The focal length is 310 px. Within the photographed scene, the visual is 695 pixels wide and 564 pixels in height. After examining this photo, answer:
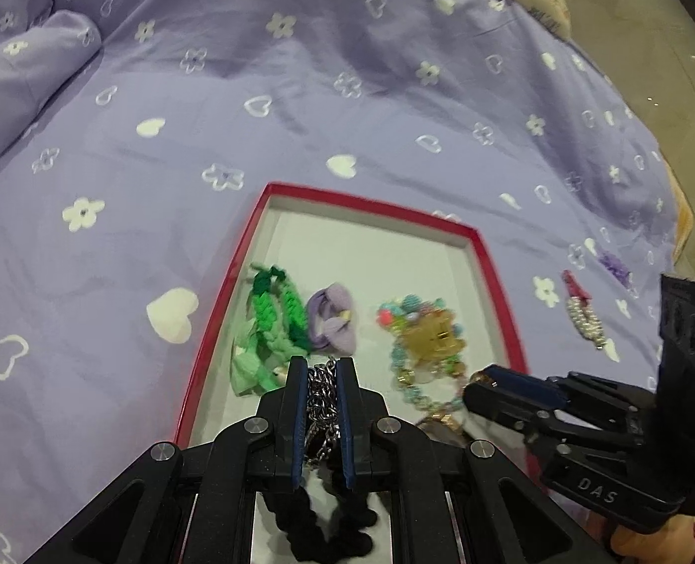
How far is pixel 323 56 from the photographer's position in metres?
0.365

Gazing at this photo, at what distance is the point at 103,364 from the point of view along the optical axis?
138mm

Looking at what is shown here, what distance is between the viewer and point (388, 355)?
0.206m

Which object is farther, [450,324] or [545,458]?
[450,324]

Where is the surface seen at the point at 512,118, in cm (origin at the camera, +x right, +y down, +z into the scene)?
(31.4, -30.4, 45.6)

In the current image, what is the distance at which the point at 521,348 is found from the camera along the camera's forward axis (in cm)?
20.0

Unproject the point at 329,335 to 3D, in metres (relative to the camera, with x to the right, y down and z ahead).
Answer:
(-0.011, 0.033, 0.189)

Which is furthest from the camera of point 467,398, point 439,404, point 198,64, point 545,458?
point 198,64

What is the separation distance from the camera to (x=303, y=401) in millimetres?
92

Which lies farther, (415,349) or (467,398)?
(415,349)

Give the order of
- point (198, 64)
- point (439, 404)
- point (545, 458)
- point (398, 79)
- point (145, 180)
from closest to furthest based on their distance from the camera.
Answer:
point (545, 458)
point (439, 404)
point (145, 180)
point (198, 64)
point (398, 79)

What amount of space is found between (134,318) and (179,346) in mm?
39

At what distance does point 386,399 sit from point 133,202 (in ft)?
0.856

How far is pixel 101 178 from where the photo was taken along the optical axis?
22.1 cm

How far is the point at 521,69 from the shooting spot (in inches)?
16.06

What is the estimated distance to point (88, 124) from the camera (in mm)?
254

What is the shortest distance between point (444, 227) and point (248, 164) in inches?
8.31

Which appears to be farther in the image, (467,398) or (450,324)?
(450,324)

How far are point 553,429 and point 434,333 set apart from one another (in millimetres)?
100

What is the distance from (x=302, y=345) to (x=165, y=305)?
95mm

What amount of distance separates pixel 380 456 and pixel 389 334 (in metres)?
0.148

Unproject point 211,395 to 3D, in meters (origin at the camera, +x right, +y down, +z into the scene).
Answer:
(-0.076, 0.065, 0.154)

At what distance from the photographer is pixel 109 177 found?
22.6 cm
